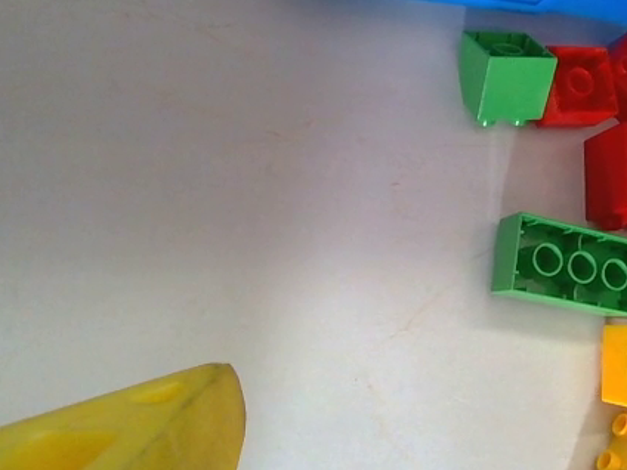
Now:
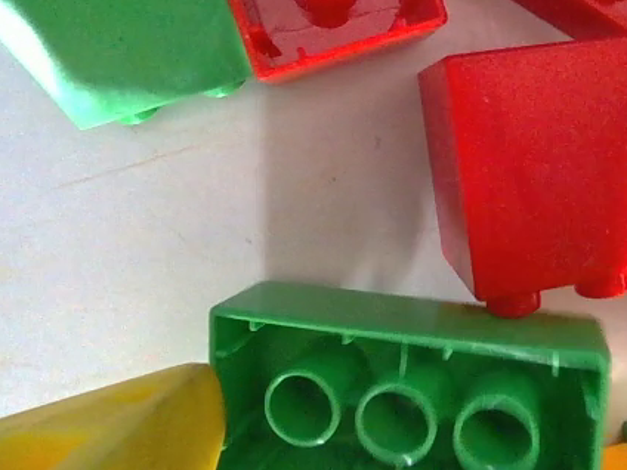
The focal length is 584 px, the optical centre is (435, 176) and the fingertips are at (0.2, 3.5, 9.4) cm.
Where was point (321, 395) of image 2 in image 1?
[554, 255]
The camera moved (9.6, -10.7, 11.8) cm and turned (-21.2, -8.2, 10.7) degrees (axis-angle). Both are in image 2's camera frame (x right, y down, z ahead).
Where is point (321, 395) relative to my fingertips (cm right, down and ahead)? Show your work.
Same point in image 1: (554, 255)
Lens distortion: small
With the camera's turn undone = (554, 255) rotated by (21.2, 8.2, -10.7) degrees = (642, 1)
Shift in y = 1 - 395 = -394 px
Pixels from centre = 1 - 176 = -175 px
Depth = (focal length × move down - pixels from centre × move ahead) / shift = (584 × (-10.7) - (-175) × 11.8) / (-394) = (-6248.8 - (-2065)) / (-394) = -4183.8 / (-394) = 10.6 cm
Right of the camera = (x - centre x) × depth / focal length = (321 - 435) × 10.6 / 584 = -2.1 cm
Down from the camera = (y - centre y) × depth / focal length = (395 - 176) × 10.6 / 584 = 4.0 cm
Offset = (right, down, depth) - fingertips = (-2.1, 4.0, 10.6) - (0.2, 3.5, 9.4) = (-2.3, 0.5, 1.2) cm
Is that point where the fingertips would close? maybe
